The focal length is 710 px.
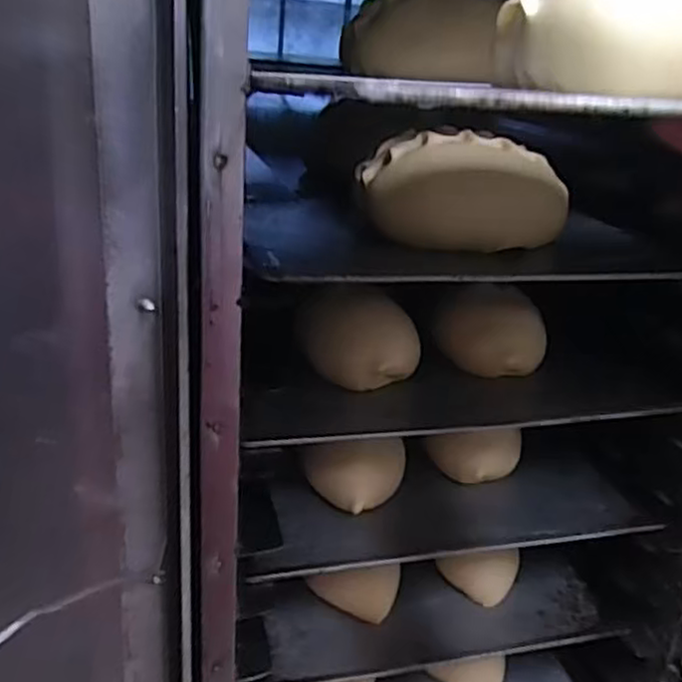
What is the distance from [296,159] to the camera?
1.049 meters

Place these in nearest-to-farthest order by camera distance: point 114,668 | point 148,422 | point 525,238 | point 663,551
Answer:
point 148,422, point 114,668, point 525,238, point 663,551

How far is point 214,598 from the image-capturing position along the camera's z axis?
1.855ft

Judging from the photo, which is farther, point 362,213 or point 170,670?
point 362,213

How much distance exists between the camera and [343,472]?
2.409 feet

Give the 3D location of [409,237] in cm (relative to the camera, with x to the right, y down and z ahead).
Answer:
(6.6, -9.9, 67.7)

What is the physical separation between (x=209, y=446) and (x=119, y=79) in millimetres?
252

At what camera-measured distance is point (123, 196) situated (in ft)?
1.365

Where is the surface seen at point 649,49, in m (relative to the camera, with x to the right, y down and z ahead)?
(0.154, -0.145, 0.348)

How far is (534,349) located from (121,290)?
1.450ft

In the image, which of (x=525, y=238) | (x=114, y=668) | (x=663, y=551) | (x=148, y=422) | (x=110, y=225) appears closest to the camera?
(x=110, y=225)

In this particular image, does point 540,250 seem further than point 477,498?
No

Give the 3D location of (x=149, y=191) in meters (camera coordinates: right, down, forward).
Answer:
(-0.115, -0.090, 0.430)

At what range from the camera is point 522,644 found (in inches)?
30.94

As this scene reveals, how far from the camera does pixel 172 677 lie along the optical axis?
0.574m

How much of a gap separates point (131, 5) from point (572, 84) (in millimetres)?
242

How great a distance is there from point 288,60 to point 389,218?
2.245 ft

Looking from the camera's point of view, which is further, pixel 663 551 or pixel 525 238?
pixel 663 551

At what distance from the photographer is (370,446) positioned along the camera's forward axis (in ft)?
2.535

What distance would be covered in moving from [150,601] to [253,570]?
119 millimetres

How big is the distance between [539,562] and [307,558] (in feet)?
1.141

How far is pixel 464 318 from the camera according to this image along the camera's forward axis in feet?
2.354

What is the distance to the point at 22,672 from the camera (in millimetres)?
1217
